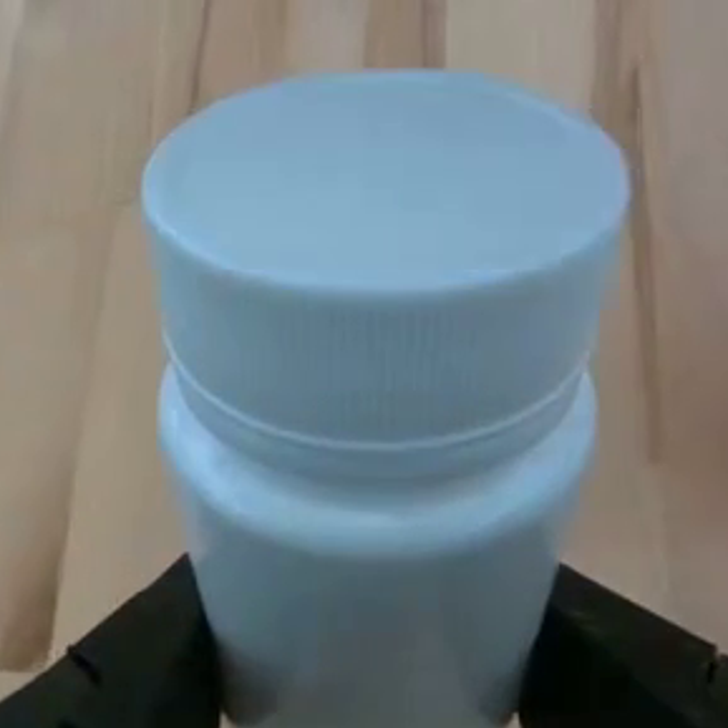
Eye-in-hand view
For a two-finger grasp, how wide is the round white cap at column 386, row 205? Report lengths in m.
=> 0.032m
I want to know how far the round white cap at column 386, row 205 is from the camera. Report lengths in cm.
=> 5.6cm
